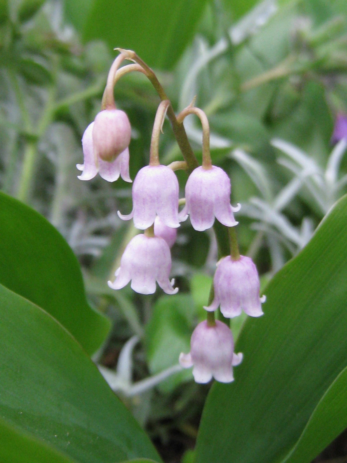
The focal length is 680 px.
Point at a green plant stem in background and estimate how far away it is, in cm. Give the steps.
Location: (34, 147)
Endpoints: (19, 199), (55, 65)
Span in pixels = sqrt((55 - 19)^2 + (199 - 65)^2) = 139 px
Actual span ≈ 2.8 cm
Depth = focal length * actual span / span in pixels = 680 * 2.8 / 139 = 13.7 cm
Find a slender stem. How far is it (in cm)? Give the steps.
Location: (170, 112)
Endpoints: (131, 50), (196, 166)
Span in pixels = sqrt((196 - 131)^2 + (166 - 50)^2) = 133 px
Actual span ≈ 1.5 cm
Depth = focal length * actual span / span in pixels = 680 * 1.5 / 133 = 7.7 cm
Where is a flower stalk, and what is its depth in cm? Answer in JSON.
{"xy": [157, 132], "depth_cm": 7.4}
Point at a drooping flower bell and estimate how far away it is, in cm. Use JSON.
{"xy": [145, 265], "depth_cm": 7.9}
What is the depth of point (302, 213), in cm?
17.2
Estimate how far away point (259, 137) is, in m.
0.156
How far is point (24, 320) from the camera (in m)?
0.077
